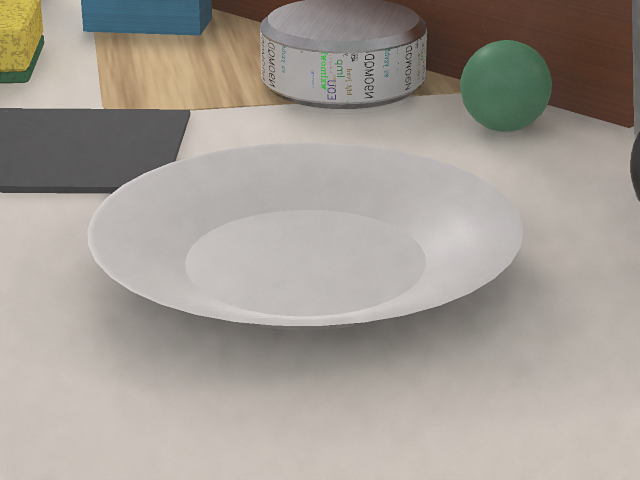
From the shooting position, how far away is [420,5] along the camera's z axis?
74.9cm

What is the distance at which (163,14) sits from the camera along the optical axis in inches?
32.07

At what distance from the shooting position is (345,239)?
563 millimetres

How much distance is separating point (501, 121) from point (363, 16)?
0.11 m

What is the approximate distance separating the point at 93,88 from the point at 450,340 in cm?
31.1

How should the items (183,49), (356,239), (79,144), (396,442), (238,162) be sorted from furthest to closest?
1. (183,49)
2. (79,144)
3. (238,162)
4. (356,239)
5. (396,442)

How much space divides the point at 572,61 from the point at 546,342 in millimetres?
235

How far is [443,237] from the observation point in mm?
555

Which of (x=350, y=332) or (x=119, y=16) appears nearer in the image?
(x=350, y=332)

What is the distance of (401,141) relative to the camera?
669 millimetres

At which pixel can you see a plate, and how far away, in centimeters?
(305, 234), 56.8 centimeters

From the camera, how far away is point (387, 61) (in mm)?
698

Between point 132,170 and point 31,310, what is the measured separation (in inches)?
4.97

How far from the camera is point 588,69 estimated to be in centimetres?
68.7

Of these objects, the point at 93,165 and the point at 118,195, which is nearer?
the point at 118,195

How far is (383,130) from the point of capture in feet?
2.24

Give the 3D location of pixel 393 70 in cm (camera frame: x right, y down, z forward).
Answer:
(3.6, -8.3, 70.2)

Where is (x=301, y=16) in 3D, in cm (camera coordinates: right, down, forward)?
(-0.9, -11.4, 72.9)
